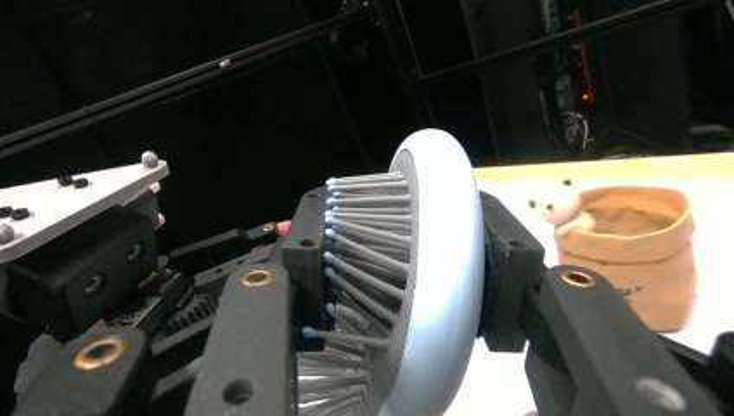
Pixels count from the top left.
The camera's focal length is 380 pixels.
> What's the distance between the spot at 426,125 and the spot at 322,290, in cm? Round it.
approx. 155 centimetres
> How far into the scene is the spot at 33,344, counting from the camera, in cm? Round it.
approx. 14 centimetres
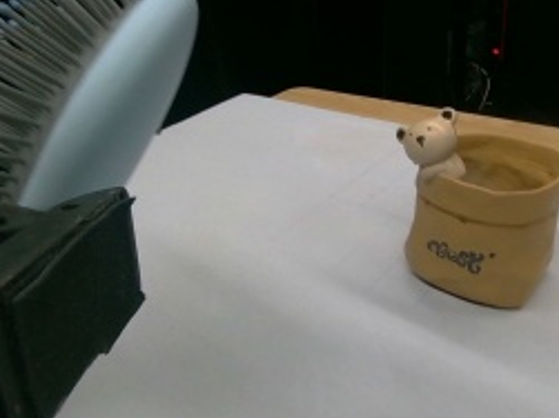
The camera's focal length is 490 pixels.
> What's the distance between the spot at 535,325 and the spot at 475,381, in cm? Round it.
approx. 5 centimetres
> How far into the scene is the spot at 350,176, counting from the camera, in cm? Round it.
approx. 42 centimetres
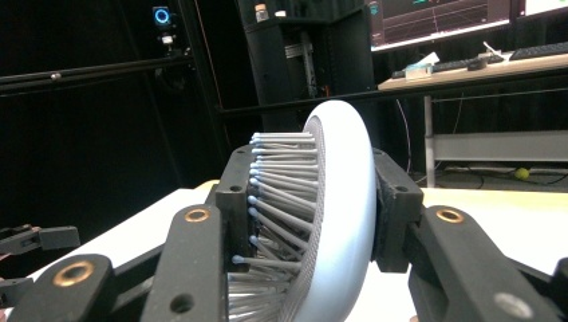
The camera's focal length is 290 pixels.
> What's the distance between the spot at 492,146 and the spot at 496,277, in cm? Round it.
approx. 179 centimetres
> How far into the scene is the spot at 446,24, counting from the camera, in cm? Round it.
approx. 136 centimetres
